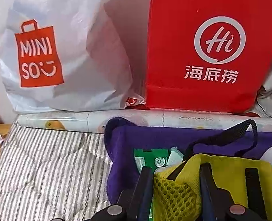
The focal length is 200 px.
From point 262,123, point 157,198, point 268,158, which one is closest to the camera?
point 157,198

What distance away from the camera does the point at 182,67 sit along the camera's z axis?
0.318 m

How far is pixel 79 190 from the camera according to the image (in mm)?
265

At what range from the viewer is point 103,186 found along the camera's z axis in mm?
271

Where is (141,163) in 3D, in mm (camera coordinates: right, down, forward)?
(7, 78, 286)

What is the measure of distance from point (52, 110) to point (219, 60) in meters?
0.297

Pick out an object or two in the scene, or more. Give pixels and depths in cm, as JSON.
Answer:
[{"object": "yellow pouch", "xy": [235, 178], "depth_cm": 12.1}]

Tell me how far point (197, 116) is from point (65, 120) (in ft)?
0.734

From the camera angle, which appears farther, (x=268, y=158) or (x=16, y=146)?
(x=16, y=146)

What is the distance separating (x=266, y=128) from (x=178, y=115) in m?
0.168

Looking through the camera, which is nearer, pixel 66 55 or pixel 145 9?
pixel 66 55

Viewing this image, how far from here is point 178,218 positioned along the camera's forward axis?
0.286 ft

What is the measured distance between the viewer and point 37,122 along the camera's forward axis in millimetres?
330

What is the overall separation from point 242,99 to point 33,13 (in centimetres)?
39.2

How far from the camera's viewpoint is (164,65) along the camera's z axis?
0.320m

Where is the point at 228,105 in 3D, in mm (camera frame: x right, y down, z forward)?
(182, -11, 358)

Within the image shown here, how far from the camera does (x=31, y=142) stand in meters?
0.323

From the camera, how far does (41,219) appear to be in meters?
0.229
